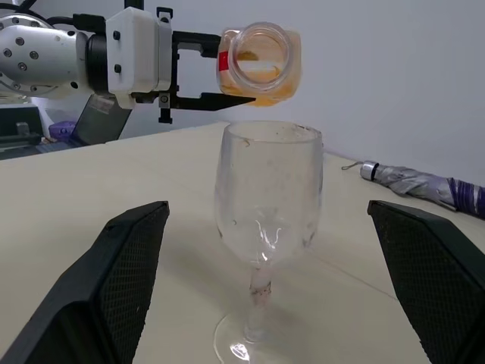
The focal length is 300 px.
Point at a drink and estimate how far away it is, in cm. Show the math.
Location: (265, 90)
Edge pixels: (217, 64), (301, 64)
Apparent size = 301 - 217 = 84 px
Actual size ≈ 6.1 cm
Distance = focal length · actual size / apparent size = 300 · 6.1 / 84 = 21.8 cm
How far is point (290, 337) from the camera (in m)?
0.25
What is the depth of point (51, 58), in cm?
23.4
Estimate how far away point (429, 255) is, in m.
0.07
